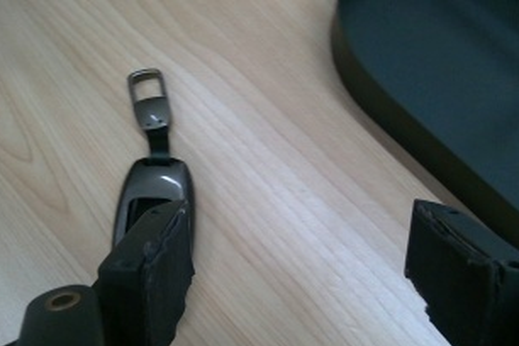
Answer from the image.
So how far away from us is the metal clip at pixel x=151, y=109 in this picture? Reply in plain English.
The distance from the camera to the metal clip at pixel x=151, y=109 comes out to 0.211 meters.
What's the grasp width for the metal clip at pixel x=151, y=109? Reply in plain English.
The metal clip at pixel x=151, y=109 is roughly 0.018 meters across.
